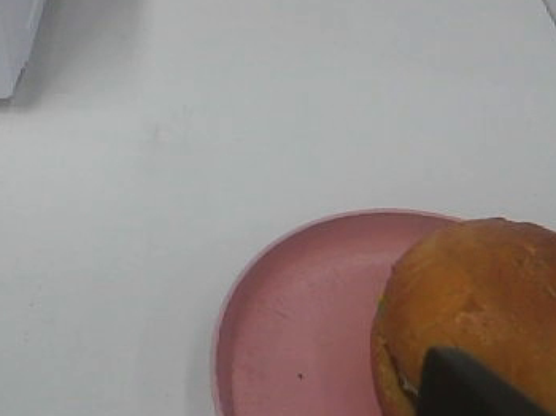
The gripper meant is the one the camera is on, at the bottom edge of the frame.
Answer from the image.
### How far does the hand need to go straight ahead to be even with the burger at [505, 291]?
7 in

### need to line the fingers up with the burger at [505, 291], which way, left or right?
Right

